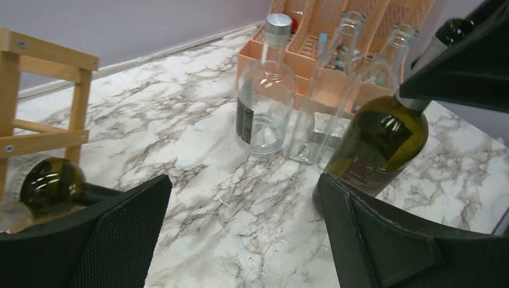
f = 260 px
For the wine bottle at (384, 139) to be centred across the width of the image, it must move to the left.
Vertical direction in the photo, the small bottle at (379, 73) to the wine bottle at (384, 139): down.
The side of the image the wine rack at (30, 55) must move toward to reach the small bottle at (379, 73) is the right.
